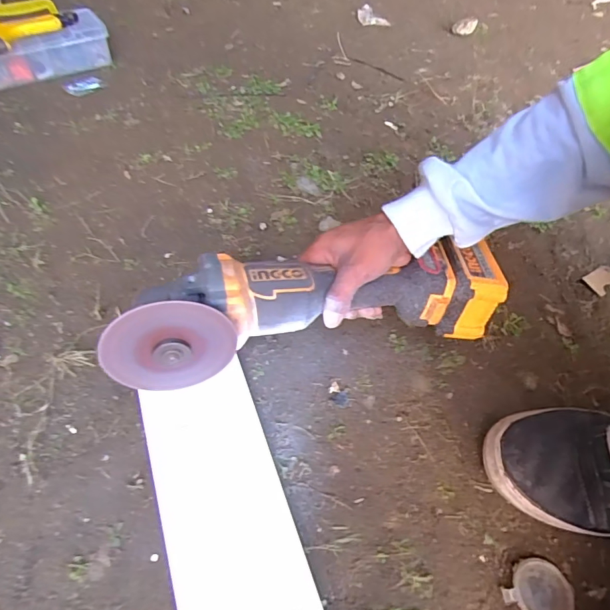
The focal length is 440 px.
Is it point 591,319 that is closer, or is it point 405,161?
point 591,319

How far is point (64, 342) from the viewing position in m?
0.46

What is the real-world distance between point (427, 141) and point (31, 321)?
2.053ft

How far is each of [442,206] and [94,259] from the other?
40.9cm

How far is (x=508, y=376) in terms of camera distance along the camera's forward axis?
475mm

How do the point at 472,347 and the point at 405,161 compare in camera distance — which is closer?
the point at 472,347

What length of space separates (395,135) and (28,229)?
1.860 ft

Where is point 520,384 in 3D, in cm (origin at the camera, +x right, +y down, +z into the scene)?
(23.2, 8.5, 47.0)

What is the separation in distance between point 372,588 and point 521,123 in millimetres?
404

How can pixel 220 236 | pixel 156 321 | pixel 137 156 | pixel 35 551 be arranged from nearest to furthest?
pixel 156 321 < pixel 35 551 < pixel 220 236 < pixel 137 156

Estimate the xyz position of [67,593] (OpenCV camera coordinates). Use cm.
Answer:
(-18.1, 22.1, 33.4)

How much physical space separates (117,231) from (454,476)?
0.48m

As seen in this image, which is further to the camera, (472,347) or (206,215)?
(206,215)

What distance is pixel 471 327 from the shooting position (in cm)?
44.6

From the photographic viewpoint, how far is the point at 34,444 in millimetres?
398

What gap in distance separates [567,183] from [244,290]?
283 mm

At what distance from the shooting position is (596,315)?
21.11 inches

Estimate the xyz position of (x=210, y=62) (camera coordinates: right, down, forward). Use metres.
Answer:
(-0.182, -0.465, 0.839)

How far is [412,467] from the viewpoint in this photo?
0.41 metres

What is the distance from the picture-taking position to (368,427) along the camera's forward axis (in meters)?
0.43

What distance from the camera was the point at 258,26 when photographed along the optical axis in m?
0.95

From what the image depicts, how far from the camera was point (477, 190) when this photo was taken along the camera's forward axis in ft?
1.22

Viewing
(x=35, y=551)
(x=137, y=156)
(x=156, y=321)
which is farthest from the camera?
(x=137, y=156)
